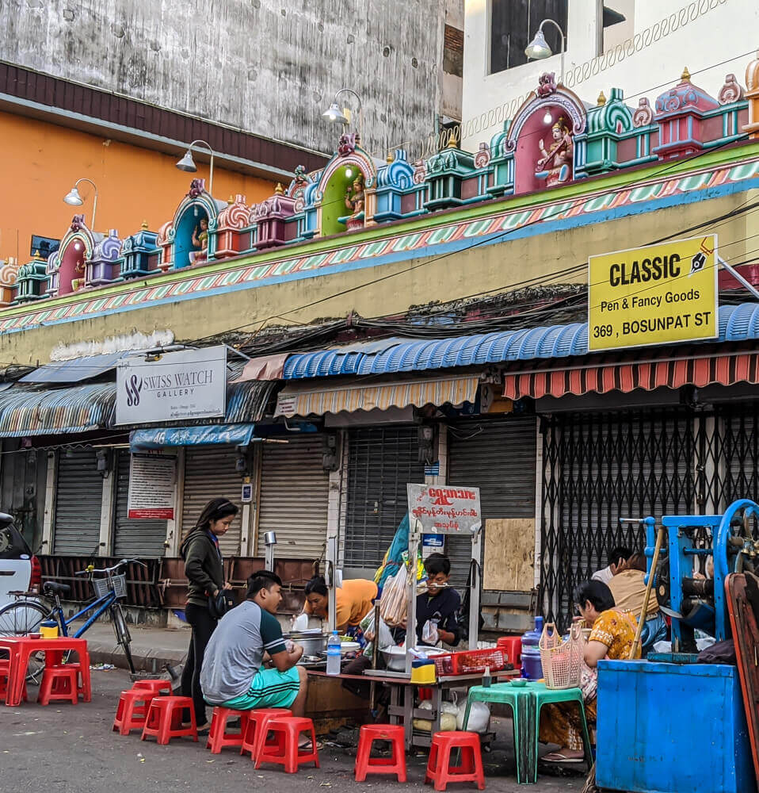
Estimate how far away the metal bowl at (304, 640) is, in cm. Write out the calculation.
Endpoints: (285, 639), (327, 636)
Real size: about 32.6 cm
Size in the image = sqrt((327 - 285)^2 + (639 - 636)^2) = 42 px
Focal length: about 1190 px
Depth = focal length * real size / size in the image = 1190 * 32.6 / 42 = 923.7 cm
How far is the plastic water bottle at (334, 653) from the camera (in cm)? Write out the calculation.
Endpoints: (334, 631), (333, 675)
Real size: about 31.7 cm
Size in the image = sqrt((334 - 333)^2 + (675 - 631)^2) = 44 px
Depth = focal length * real size / size in the image = 1190 * 31.7 / 44 = 857.3 cm
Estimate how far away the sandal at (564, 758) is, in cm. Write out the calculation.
Endpoints: (540, 758), (584, 758)
Real size: about 29.3 cm
Size in the image = 584 - 540 = 44 px
Depth = focal length * real size / size in the image = 1190 * 29.3 / 44 = 792.4 cm
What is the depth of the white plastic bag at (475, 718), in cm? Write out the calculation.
Endpoints: (456, 716), (490, 716)
Real size: about 24.0 cm
Size in the image = 490 - 456 = 34 px
Depth = focal length * real size / size in the image = 1190 * 24.0 / 34 = 840.0 cm
